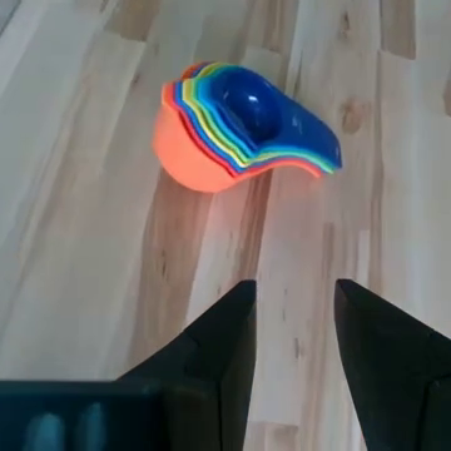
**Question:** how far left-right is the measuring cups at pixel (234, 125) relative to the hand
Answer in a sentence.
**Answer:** To line the gripper up with the measuring cups at pixel (234, 125), it needs to move 28 mm left.

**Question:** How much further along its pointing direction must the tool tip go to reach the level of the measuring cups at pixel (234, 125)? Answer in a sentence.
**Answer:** The along-axis distance from the fingertips to the measuring cups at pixel (234, 125) works out to 164 mm.

